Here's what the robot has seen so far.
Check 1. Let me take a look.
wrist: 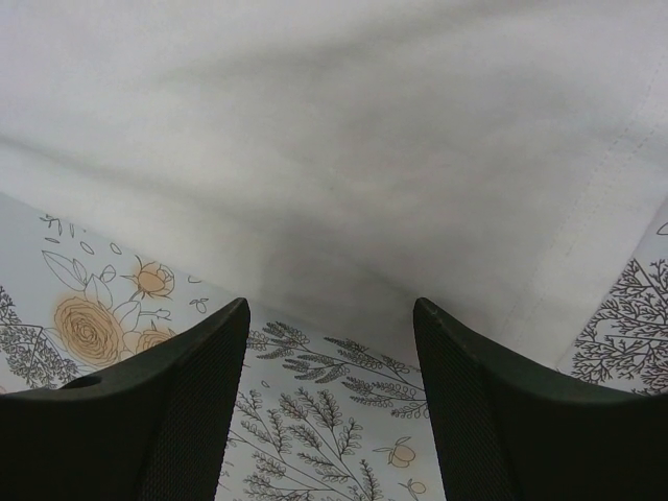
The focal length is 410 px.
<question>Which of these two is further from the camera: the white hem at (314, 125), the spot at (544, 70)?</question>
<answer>The white hem at (314, 125), it's more distant.</answer>
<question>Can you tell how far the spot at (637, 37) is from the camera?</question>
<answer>Roughly 10.9 centimetres from the viewpoint.</answer>
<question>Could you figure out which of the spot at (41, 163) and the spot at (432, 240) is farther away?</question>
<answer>The spot at (41, 163) is further.</answer>
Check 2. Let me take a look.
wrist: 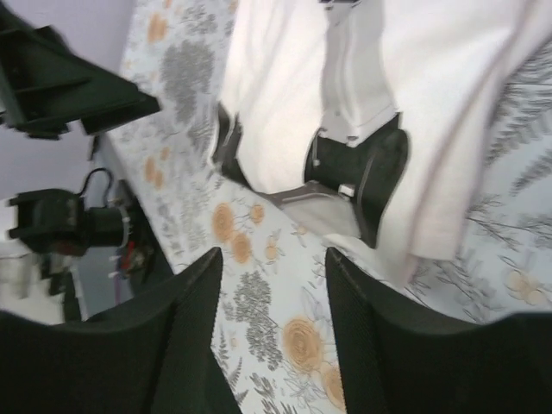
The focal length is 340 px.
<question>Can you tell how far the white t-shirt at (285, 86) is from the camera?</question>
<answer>About 22.5 centimetres from the camera.</answer>
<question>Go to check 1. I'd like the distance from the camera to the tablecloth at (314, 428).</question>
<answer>18.8 centimetres.</answer>
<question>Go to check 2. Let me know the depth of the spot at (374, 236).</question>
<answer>Close to 18.5 centimetres.</answer>
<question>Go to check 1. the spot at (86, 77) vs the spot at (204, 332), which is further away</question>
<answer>The spot at (86, 77) is the farther one.</answer>
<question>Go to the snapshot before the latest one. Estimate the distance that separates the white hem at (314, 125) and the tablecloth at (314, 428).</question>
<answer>Roughly 13.3 centimetres in a straight line.</answer>
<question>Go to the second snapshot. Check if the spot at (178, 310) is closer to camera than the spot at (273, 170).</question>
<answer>Yes.</answer>
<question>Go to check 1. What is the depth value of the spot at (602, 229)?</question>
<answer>I'd estimate 12.8 centimetres.</answer>
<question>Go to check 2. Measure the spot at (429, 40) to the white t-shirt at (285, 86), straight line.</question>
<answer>Just about 9.3 centimetres.</answer>
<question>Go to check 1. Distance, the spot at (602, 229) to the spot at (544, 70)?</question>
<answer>The distance is about 5.2 centimetres.</answer>
